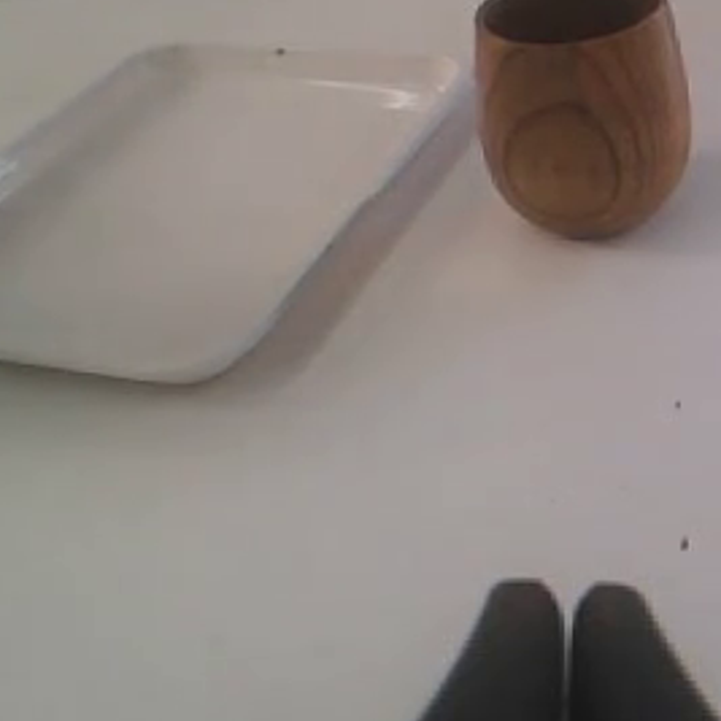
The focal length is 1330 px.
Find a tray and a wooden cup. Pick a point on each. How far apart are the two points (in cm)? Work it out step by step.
Tray: at (160, 206), depth ≈ 54.6 cm
Wooden cup: at (581, 103), depth ≈ 44.3 cm
Gap in the image plane ≈ 17.1 cm
Depth gap = 54.6 - 44.3 = 10.3 cm
Distance = sqrt(gap in the image plane^2 + depth gap^2) = sqrt(17.1^2 + 10.3^2) = 20.0 cm
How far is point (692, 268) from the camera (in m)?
0.457
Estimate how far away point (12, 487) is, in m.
0.409
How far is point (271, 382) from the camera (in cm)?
43.6
